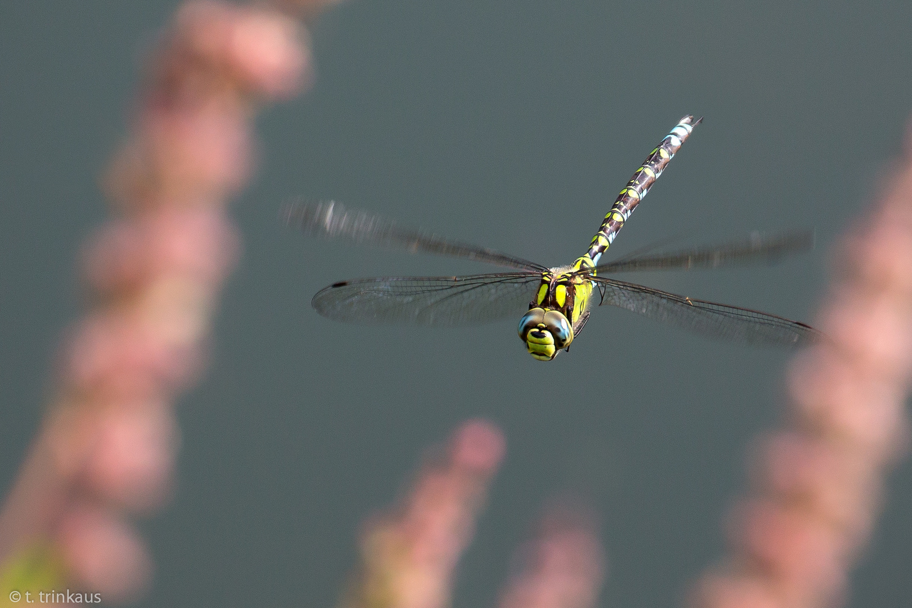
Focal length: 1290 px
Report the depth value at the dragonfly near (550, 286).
I'd estimate 23.9 cm.
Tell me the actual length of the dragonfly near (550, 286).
Maybe 9.7 cm.
